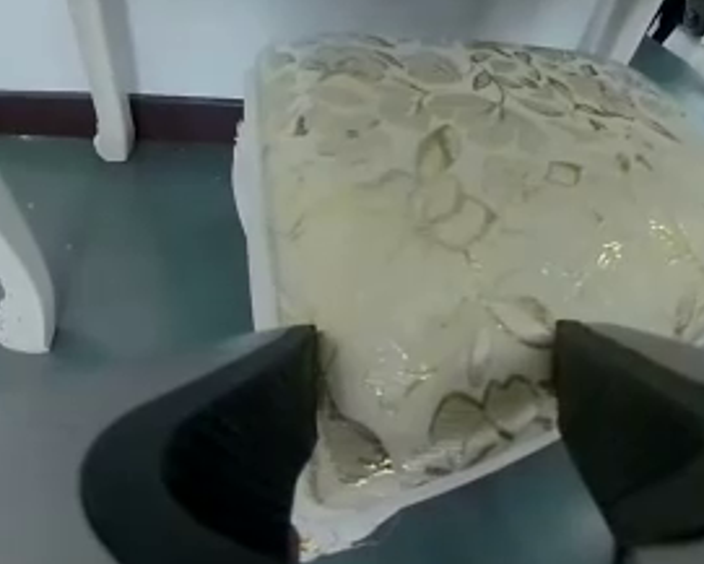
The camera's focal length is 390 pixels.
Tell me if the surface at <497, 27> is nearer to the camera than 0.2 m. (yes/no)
no
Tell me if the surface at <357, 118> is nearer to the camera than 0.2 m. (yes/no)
yes
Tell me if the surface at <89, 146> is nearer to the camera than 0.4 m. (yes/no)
no
